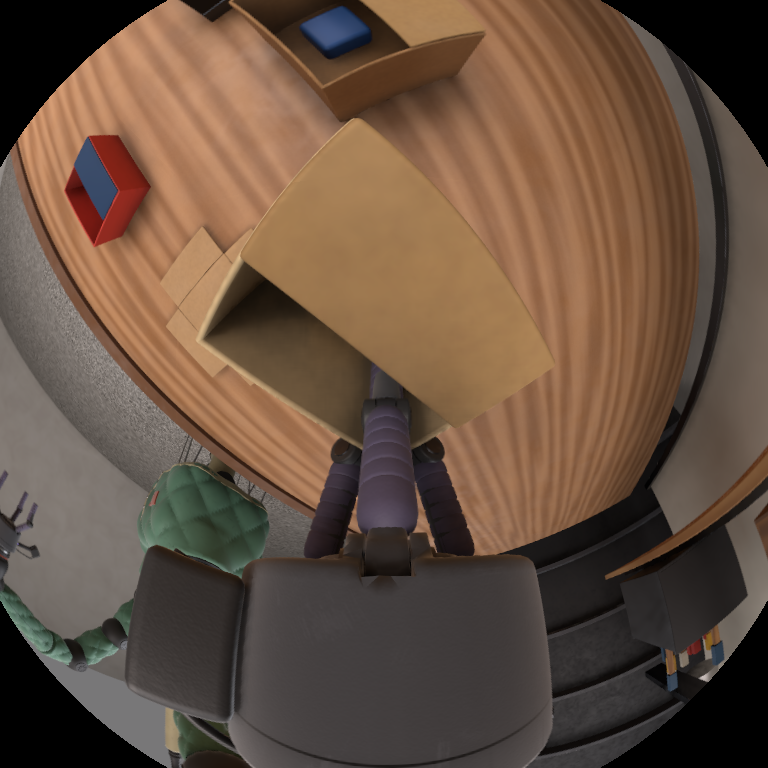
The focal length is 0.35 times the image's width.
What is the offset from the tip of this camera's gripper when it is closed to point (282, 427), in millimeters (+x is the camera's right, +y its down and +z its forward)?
(-167, 73, 276)

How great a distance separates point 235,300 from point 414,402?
0.08 meters

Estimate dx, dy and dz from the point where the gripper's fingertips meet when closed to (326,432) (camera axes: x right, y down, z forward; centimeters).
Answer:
(-9.3, 7.9, 28.2)

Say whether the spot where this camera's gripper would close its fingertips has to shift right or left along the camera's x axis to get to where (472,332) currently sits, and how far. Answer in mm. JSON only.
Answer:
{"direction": "right", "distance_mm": 20}

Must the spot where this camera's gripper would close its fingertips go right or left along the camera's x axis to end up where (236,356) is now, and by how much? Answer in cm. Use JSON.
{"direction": "left", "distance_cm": 4.5}

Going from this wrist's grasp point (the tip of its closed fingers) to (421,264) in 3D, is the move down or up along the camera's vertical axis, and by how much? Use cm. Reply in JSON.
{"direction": "up", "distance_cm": 2.2}

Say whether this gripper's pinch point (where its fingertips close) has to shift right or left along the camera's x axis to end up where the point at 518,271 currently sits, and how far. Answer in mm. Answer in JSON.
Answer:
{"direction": "right", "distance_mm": 151}

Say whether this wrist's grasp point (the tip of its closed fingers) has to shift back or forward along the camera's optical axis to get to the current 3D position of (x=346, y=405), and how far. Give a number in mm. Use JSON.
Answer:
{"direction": "back", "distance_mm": 35}

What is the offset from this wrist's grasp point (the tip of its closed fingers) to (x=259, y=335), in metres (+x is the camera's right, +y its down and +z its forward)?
(-0.044, -0.015, -0.050)

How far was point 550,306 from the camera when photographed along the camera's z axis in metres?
0.28

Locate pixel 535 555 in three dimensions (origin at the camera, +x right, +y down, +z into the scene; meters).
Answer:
(0.875, 0.991, 1.135)

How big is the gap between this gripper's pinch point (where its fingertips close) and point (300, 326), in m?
0.05

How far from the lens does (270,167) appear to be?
0.18 metres

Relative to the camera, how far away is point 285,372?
0.08 m

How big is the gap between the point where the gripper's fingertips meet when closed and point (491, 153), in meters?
0.25

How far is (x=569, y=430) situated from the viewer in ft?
1.41

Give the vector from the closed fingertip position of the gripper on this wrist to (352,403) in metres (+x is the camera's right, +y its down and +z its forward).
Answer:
(-0.013, 0.009, -0.031)

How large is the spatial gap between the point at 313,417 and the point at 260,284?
62 mm

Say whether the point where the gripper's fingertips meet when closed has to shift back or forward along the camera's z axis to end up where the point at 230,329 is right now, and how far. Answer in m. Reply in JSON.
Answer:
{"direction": "back", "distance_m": 0.059}

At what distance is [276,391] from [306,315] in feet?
0.16
